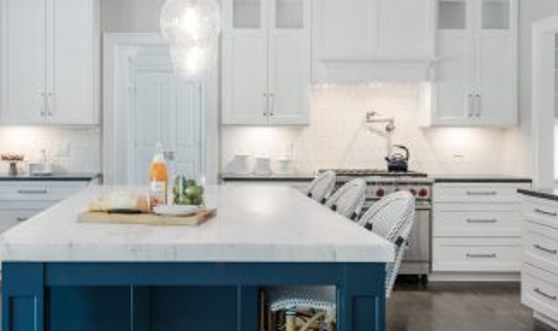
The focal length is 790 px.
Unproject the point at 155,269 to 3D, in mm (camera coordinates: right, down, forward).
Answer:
(-387, 328, 2465)

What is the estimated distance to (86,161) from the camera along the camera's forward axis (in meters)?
7.32

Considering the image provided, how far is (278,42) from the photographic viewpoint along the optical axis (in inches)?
286

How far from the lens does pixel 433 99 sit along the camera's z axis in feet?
24.5

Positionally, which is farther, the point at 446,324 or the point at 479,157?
the point at 479,157

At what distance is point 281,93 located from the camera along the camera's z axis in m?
7.27

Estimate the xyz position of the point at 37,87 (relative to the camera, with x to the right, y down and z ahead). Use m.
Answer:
(-2.16, -0.71, 6.95)

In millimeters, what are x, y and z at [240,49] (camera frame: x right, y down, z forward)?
(-355, -1051, 7225)

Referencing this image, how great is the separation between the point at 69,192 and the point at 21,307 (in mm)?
4354

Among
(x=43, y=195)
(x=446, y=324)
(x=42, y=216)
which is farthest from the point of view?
(x=43, y=195)

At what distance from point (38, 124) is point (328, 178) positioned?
10.8 ft

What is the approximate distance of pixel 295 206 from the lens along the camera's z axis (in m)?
3.80

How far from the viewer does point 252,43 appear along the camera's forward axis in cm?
723

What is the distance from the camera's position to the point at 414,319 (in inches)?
223

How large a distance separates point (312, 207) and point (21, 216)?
3.72m

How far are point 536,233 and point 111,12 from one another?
13.6 ft

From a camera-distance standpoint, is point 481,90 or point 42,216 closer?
point 42,216

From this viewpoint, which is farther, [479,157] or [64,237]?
[479,157]

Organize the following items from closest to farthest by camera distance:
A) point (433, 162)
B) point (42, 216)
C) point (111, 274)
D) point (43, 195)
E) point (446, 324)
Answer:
point (111, 274), point (42, 216), point (446, 324), point (43, 195), point (433, 162)

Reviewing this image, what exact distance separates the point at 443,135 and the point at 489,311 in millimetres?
2228

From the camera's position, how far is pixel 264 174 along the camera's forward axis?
7.12 meters

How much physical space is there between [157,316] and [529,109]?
5322 mm

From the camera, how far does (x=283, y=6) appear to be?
7.30 metres
